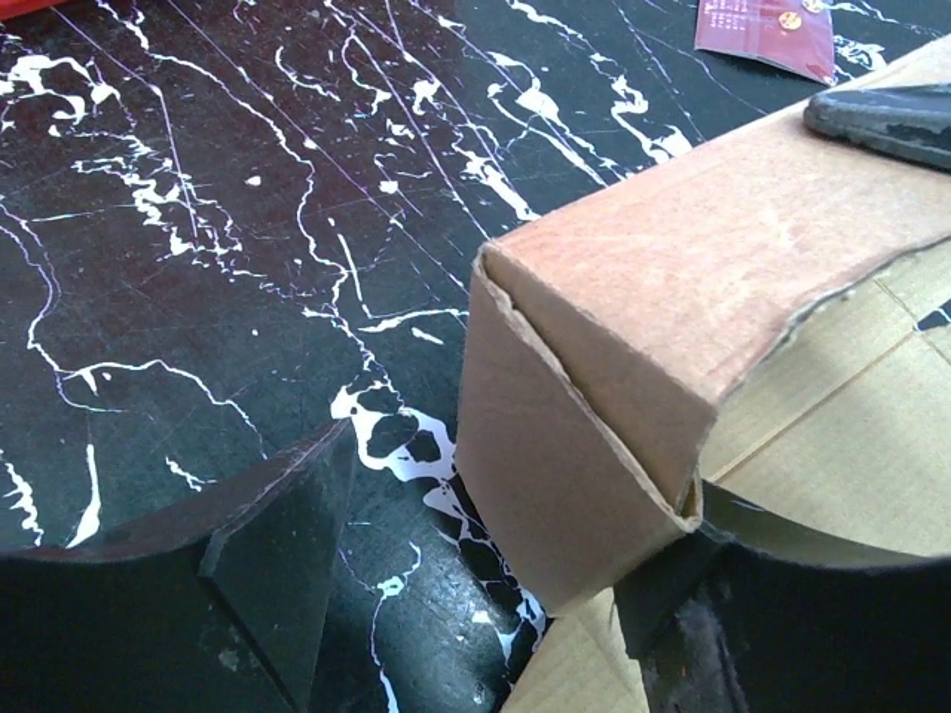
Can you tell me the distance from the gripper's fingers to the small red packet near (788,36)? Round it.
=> 0.27 m
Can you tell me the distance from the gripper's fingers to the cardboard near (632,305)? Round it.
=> 0.08 m
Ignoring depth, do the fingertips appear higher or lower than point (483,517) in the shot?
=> higher
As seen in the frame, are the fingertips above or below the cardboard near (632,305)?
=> below
